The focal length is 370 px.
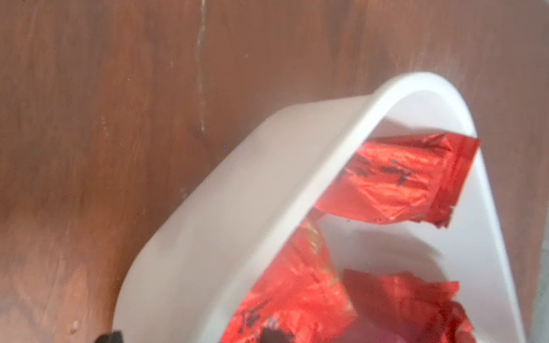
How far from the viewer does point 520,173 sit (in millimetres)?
433

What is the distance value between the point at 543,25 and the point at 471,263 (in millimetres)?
348

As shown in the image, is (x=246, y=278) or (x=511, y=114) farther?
(x=511, y=114)

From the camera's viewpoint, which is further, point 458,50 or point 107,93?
point 458,50

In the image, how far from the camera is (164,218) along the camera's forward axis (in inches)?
5.83

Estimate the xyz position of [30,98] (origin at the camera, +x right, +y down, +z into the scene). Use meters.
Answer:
(-0.080, -0.022, 0.107)

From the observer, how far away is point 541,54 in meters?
0.45

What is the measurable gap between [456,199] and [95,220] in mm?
141

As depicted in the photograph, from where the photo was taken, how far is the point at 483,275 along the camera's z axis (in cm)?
22.1

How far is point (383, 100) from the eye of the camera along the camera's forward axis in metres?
0.13

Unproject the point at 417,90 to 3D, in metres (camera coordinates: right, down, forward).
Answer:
(0.048, -0.028, 0.144)

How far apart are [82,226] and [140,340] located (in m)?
0.04

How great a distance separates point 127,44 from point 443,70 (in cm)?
25.6

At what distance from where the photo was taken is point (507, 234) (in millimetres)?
423

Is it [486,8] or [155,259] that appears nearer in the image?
[155,259]

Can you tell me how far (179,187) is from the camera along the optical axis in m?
0.15

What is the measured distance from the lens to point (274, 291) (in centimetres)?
15.1

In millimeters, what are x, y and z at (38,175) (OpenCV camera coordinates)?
(-79, 2, 111)

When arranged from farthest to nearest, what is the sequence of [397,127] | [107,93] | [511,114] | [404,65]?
[511,114], [404,65], [397,127], [107,93]

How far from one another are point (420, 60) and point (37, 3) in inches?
9.91

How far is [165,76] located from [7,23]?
5.9 centimetres

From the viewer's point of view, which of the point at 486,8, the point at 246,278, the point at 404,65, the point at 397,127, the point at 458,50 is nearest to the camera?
the point at 246,278

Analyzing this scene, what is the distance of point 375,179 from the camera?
0.549 feet
